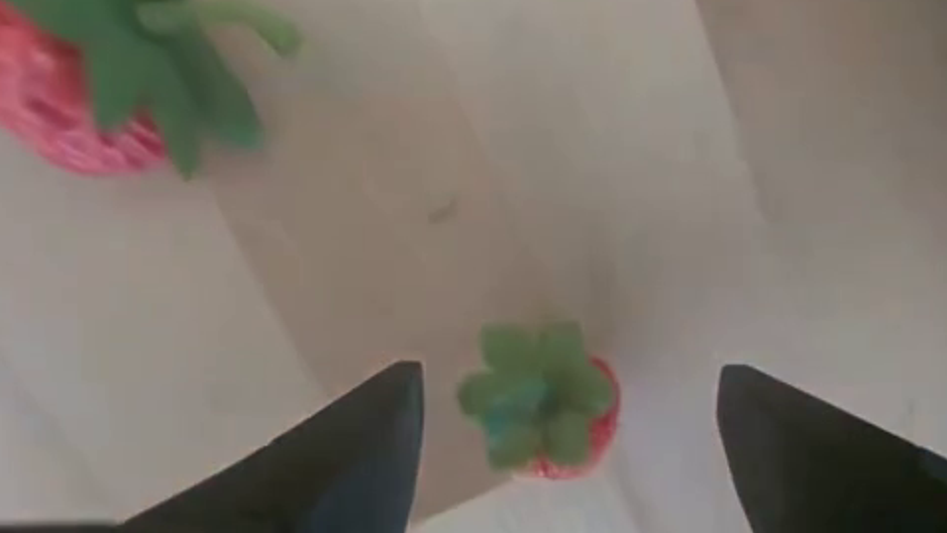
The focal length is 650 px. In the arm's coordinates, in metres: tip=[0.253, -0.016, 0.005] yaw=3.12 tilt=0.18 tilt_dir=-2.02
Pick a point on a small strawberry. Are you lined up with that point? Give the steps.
Small strawberry: pixel (545, 399)
Spot straight below the gripper: (578, 394)
Error right in the picture ≈ -0.005 m
Error up in the picture ≈ -0.002 m
Picture right, in the arm's axes = (cos(yaw), sin(yaw)) = (cos(3.12), sin(3.12)) = (-1.000, 0.022)
Picture up, in the arm's axes = (-sin(yaw), cos(yaw)) = (-0.022, -1.000)
Move = error right × picture right + error up × picture up = -0.005 × (-1.000, 0.022) + (-0.002) × (-0.022, -1.000) = (0.005, 0.002) m
Target = tip + move = (0.253, -0.016) + (0.005, 0.002) = (0.258, -0.014) m
Distance to move = √(0.005² + 0.002²) = 0.005 m
Lined up (within 0.02 m)? 0.005 < 0.02, so yes
